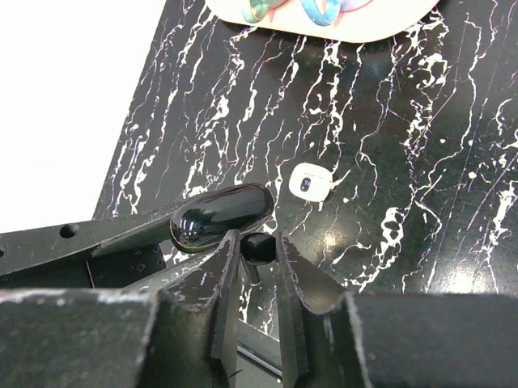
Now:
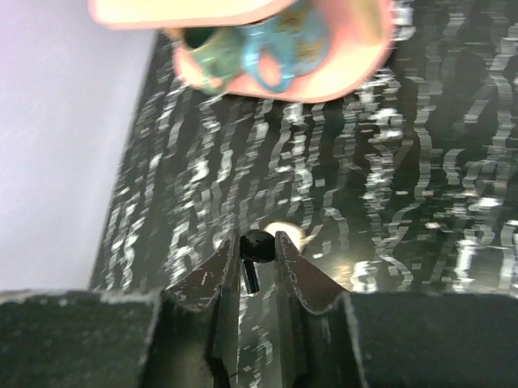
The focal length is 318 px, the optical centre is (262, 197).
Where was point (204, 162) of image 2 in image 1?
[229, 100]
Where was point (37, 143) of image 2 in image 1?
[49, 61]
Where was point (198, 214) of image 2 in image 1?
[220, 152]
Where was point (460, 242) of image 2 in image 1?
[503, 193]
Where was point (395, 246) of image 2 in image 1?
[431, 193]
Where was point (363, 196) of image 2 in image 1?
[404, 143]
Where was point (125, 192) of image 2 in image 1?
[137, 127]
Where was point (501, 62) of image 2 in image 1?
out of view
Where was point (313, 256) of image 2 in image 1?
[339, 200]
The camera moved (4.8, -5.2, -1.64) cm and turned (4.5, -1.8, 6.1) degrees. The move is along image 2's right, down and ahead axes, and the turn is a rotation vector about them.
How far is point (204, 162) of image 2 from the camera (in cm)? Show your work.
Same point in image 1: (229, 100)
Lens distortion: small
Corrected for the turn = (229, 100) rotated by (-4.5, 1.8, -6.1) degrees = (231, 130)
Shift in y = 130 − 162 = -32 px
Pixels from centre = 130 − 197 = -67 px
Depth = (focal length × move down − pixels from centre × move ahead) ÷ shift = (318 × (-5.2) − (-67) × (-1.64)) ÷ (-32) = (-1653.6 − 109.88) ÷ (-32) = -1763.48 ÷ (-32) = 55.1 cm
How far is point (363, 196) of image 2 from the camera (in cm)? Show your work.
Same point in image 1: (404, 143)
Lens distortion: small
Corrected for the turn = (404, 143) rotated by (-4.5, 1.8, -6.1) degrees = (409, 152)
Shift in x = 409 − 363 = 46 px
Pixels from centre = 409 − 262 = 147 px
Depth = (focal length × move right − pixels from centre × move ahead) ÷ shift = (318 × 4.8 − 147 × (-1.64)) ÷ 46 = (1526.4 − (-241.08)) ÷ 46 = 1767.48 ÷ 46 = 38.4 cm
